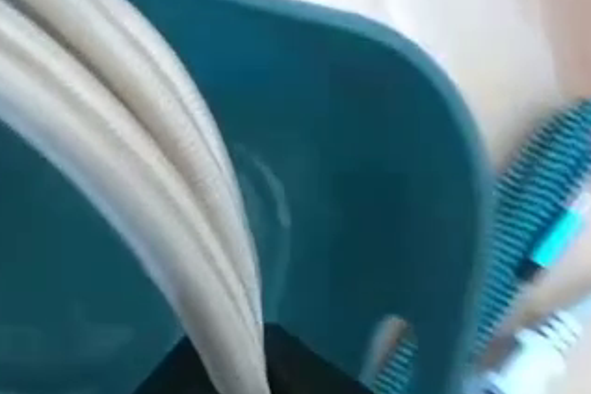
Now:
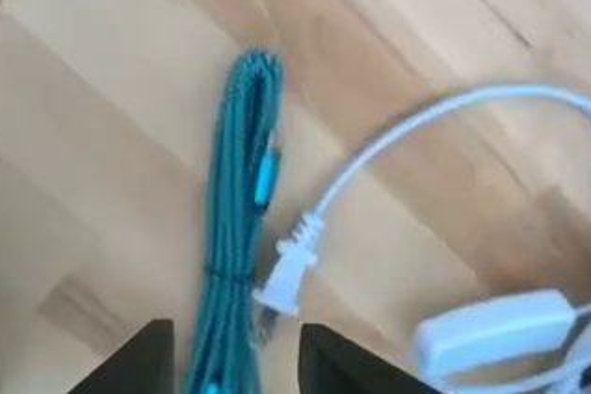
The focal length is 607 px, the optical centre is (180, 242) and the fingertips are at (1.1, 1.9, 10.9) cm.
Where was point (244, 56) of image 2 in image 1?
[590, 98]
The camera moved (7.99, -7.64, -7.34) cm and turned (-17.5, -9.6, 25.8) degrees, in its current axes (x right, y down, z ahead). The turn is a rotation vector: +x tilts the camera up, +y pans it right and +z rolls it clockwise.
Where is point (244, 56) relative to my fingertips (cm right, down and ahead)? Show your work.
Match in image 1: (590, 98)
Lens distortion: small
Corrected for the turn = (590, 98) rotated by (17.5, 9.6, -25.8) degrees = (667, -425)
Shift in y = -425 - 56 = -481 px
Pixels from centre = -425 - 242 = -667 px
Depth = (focal length * move down - pixels from centre * move ahead) / shift = (607 * (-7.64) - (-667) * (-7.34)) / (-481) = (-4637.48 - 4895.78) / (-481) = -9533.26 / (-481) = 19.8 cm
Right of the camera = (x - centre x) * depth / focal length = (244 - 180) * 19.8 / 607 = 2.1 cm
Down from the camera = (y - centre y) * depth / focal length = (56 - 242) * 19.8 / 607 = -6.1 cm
Offset = (right, down, depth) - fingertips = (2.1, -6.1, 19.8) - (1.1, 1.9, 10.9) = (1.0, -8.0, 8.9) cm
Would closing now pinch that exact spot? no
